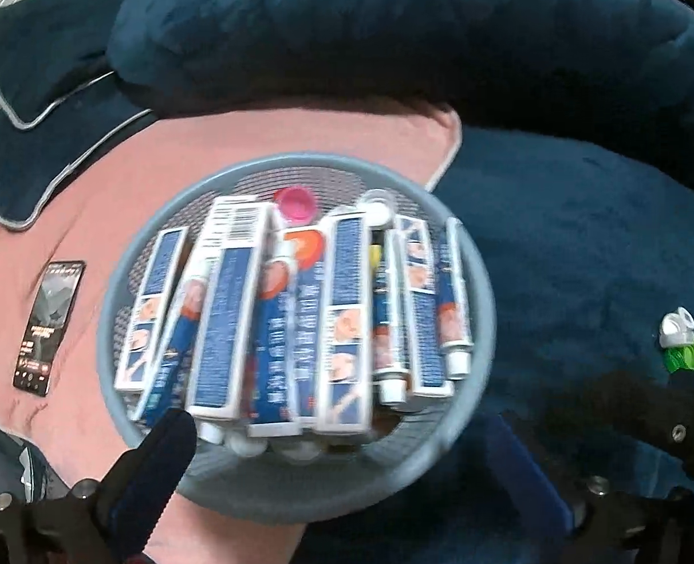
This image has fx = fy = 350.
How far away does the thick blue bolster seen at [403, 18] sit from the point where this was shot? No need to be exact. Say it as you would aloud. thirty-two centimetres
How far away does the dark phone seen at [50, 327] sit from the point where this was shot? No need to be exact. Say it as you would aloud. twenty-seven centimetres
How far away does the surface at [436, 237] sit from the point where this was shot? No need to be exact. Say it as you would aloud. twenty-two centimetres
How far away does the pink cap seen at [295, 202] sit from the point where this was shot? No need to be exact. Say it as you would aloud. twenty-five centimetres
How far away does the pink cloth seen at [78, 252] sit from the point where this was shot? No need to be exact. Say it as you would aloud. thirty-one centimetres
